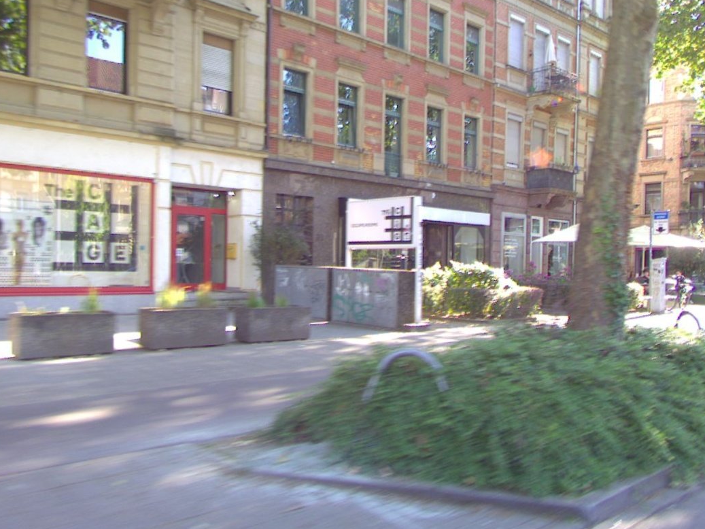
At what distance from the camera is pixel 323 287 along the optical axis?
16.3 meters

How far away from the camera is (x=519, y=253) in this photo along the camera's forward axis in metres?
29.5

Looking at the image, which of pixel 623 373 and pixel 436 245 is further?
pixel 436 245

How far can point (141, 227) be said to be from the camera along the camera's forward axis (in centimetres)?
1724

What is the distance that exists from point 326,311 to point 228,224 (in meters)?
4.84

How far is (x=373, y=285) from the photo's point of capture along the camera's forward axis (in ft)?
49.6

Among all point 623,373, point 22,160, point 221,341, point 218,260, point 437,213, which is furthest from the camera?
point 437,213

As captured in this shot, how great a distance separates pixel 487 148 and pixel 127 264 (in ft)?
51.5

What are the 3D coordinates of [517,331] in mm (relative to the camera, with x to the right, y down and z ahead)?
(1605, 635, 6822)

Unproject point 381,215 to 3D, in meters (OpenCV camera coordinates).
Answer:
(0.62, -1.08, 15.60)

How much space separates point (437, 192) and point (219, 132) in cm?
958

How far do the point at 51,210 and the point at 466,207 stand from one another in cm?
1524

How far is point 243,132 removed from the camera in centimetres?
1873

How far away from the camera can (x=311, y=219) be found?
20.9 metres

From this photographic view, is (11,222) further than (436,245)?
No

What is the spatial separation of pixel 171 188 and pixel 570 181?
1793 centimetres

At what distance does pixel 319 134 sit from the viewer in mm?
20964

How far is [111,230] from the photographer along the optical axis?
16.7m

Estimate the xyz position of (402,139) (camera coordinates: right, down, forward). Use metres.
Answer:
(1.68, -4.21, 23.89)

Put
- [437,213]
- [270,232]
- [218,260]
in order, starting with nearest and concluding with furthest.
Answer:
[270,232] → [218,260] → [437,213]

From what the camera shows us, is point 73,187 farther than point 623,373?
Yes

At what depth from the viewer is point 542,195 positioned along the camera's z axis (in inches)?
1140

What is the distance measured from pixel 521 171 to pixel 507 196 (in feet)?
4.34
